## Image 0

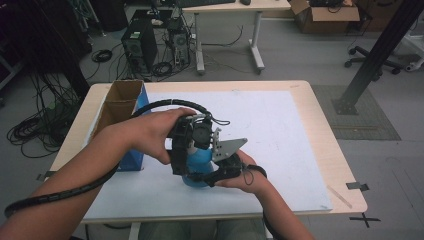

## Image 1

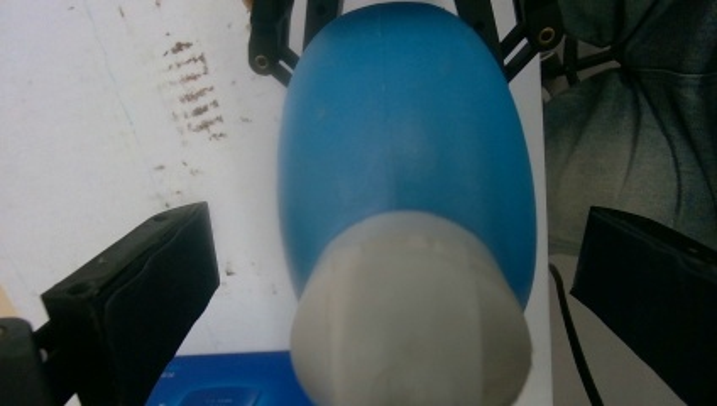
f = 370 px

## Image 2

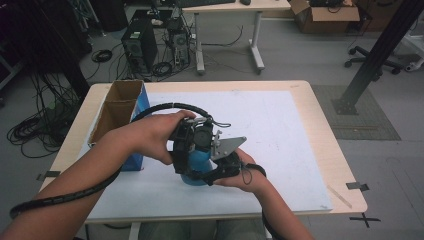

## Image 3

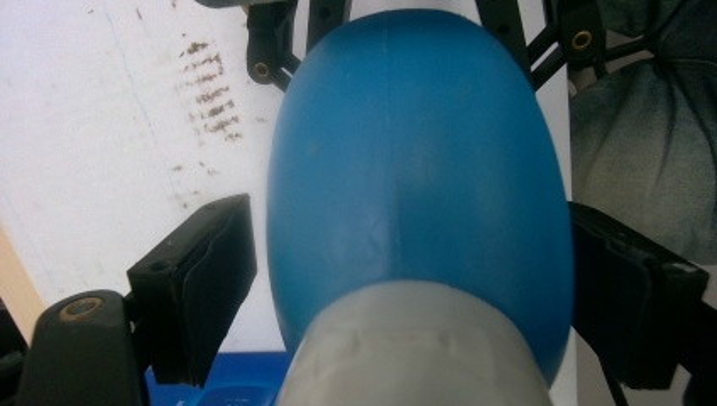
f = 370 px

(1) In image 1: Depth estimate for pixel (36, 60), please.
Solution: The range from the camera to pixel (36, 60) is 0.278 m.
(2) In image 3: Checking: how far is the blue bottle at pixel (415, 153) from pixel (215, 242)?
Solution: In the real scene, the blue bottle at pixel (415, 153) and pixel (215, 242) are separated by 0.049 m, point to point.
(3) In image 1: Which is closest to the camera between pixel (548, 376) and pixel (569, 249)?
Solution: When pixel (548, 376) and pixel (569, 249) are compared by distance to the camera, the closer is pixel (548, 376).
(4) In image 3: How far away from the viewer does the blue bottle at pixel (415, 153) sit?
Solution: The z-distance from the camera to the blue bottle at pixel (415, 153) is 0.062 m.
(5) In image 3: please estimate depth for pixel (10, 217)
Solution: The distance from the camera to pixel (10, 217) is 0.346 m.
